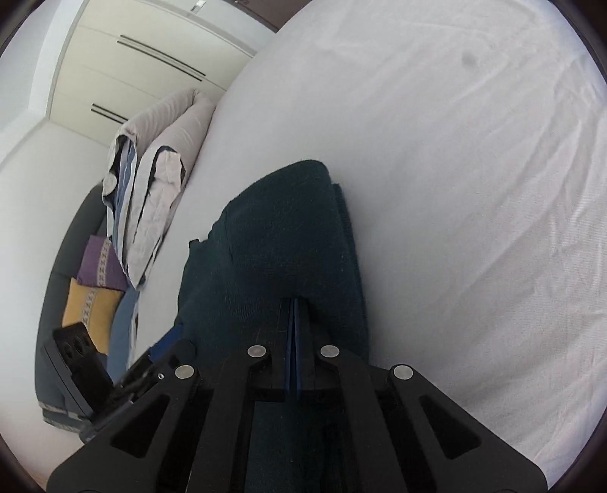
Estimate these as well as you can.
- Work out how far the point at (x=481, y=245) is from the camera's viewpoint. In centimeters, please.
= 7.6
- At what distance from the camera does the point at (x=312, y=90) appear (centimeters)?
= 23.1
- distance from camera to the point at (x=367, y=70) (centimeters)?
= 16.7
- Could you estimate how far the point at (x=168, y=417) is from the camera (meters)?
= 0.044
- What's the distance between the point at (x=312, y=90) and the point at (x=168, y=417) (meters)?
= 0.301
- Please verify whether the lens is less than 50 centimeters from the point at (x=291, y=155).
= Yes.
